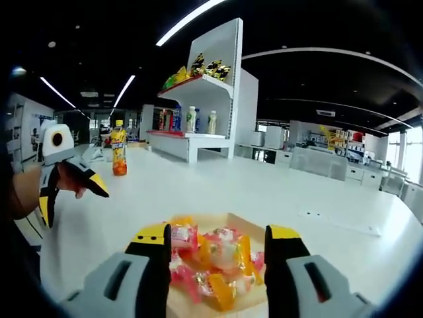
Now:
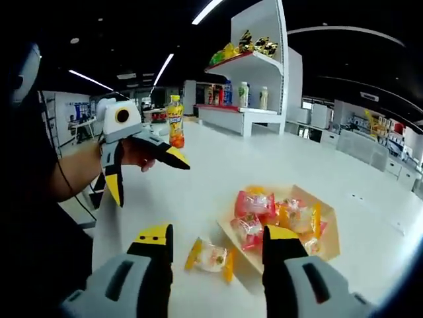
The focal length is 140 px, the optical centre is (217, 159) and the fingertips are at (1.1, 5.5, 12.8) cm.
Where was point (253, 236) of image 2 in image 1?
[172, 271]
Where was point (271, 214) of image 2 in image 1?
[193, 249]
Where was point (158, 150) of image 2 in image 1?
[84, 176]
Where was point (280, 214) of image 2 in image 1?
[202, 249]
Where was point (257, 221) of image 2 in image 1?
[176, 256]
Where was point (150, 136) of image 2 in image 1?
[80, 162]
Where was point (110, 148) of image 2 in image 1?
[47, 170]
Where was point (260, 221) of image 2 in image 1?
[179, 256]
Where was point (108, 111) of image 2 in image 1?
[46, 133]
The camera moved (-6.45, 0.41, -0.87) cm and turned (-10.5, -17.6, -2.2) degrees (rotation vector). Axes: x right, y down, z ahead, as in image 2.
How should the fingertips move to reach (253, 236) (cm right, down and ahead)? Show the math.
Match in image 1: (172, 271)
Lens distortion: too large to triangulate
Depth ≈ 16.3 cm
Right of the camera ≈ 4.8 cm
Down from the camera ≈ 10.3 cm
From the fingertips = (right, down, depth) - fingertips = (4.8, 10.3, 16.3) - (1.1, 5.5, 12.8) = (3.7, 4.8, 3.5) cm
Between the fingers? no
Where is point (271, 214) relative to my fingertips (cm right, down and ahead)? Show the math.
Match in image 1: (193, 249)
Lens distortion: too large to triangulate
Depth ≈ 18.2 cm
Right of the camera ≈ 7.8 cm
Down from the camera ≈ 8.1 cm
From the fingertips = (right, down, depth) - fingertips = (7.8, 8.1, 18.2) - (1.1, 5.5, 12.8) = (6.7, 2.6, 5.4) cm
Between the fingers? no
